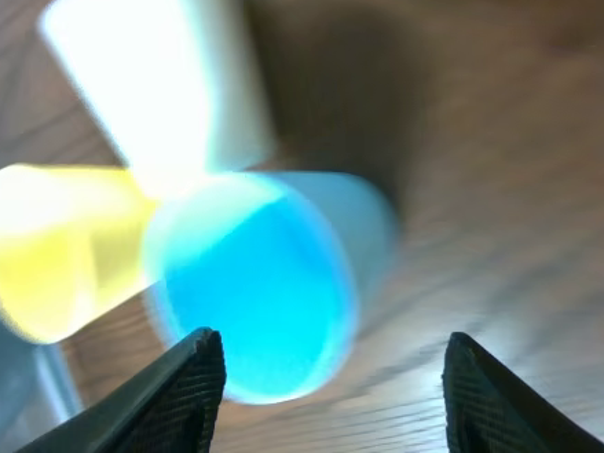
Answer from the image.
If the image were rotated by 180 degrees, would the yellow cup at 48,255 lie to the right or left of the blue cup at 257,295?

right

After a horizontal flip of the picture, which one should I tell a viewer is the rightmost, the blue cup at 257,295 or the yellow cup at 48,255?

the yellow cup

